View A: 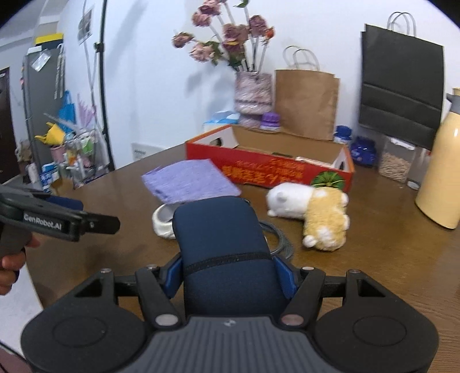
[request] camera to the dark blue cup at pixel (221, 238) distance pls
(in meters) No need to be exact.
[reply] The camera is 0.13 meters from the dark blue cup at pixel (221, 238).
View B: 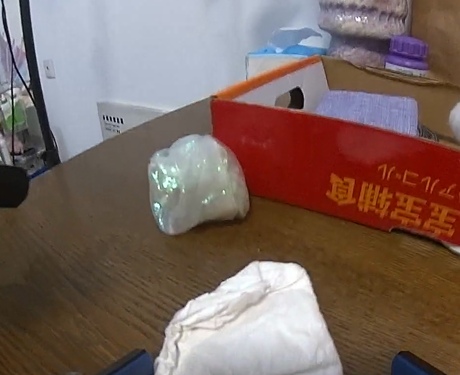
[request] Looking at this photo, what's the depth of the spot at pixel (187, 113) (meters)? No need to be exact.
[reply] Its depth is about 0.46 meters.
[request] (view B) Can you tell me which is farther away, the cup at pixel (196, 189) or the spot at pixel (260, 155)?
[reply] Farther: the spot at pixel (260, 155)
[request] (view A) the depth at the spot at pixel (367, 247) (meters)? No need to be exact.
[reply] Close to 0.26 meters.
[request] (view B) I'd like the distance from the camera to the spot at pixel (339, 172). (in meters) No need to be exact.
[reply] Estimated at 0.22 meters.
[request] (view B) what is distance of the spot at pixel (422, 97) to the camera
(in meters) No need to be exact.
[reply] Depth: 0.37 meters.
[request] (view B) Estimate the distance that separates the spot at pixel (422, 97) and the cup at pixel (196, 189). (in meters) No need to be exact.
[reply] Approximately 0.30 meters.
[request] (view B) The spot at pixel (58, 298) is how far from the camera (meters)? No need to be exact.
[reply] The depth is 0.19 meters.
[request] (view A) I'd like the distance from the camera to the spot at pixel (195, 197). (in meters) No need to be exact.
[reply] Around 0.30 meters.
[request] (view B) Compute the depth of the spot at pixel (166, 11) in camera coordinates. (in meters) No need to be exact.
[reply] The depth is 0.85 meters.
